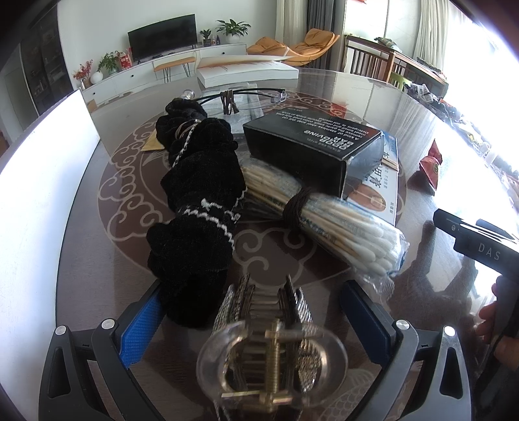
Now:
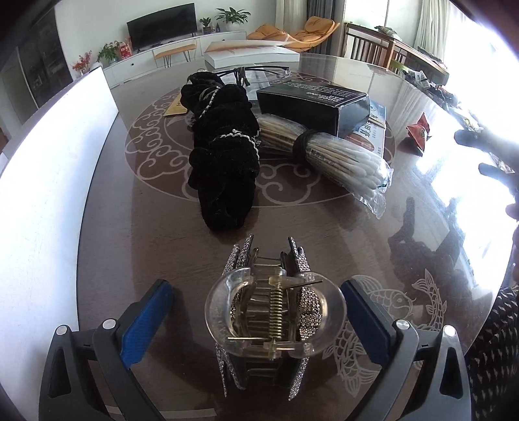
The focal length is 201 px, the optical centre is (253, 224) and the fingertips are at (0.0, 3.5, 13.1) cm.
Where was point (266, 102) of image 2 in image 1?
[255, 140]
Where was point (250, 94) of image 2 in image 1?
[239, 124]
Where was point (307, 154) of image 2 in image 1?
[301, 224]
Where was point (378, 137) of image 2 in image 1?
[390, 186]
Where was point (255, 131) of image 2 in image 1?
[239, 192]
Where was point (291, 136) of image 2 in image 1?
[282, 198]
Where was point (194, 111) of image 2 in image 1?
[169, 152]
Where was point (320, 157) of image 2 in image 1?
[318, 231]
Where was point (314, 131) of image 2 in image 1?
[312, 191]
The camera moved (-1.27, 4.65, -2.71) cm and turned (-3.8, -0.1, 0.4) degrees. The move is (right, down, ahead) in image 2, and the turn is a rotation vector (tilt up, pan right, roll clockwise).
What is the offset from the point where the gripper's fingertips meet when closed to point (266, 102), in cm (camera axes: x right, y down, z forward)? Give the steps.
Match in image 1: (255, 140)
Lens distortion: too large to triangulate
Estimated depth ≈ 17.6 cm
Right of the camera ≈ 1.2 cm
Down from the camera ≈ -12.5 cm
From the fingertips = (right, down, depth) - fingertips = (1.2, -12.5, 17.6) - (0.0, 3.5, 13.1) = (1.2, -16.0, 4.5) cm
If I closed now, would that point be between the fingertips? no
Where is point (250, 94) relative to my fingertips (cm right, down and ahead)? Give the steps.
Match in image 1: (239, 124)
Lens distortion: too large to triangulate
Estimated depth ≈ 22.4 cm
Right of the camera ≈ -0.4 cm
Down from the camera ≈ -17.2 cm
From the fingertips = (right, down, depth) - fingertips = (-0.4, -17.2, 22.4) - (0.0, 3.5, 13.1) = (-0.4, -20.7, 9.3) cm
If I closed now, would that point be between the fingertips? no
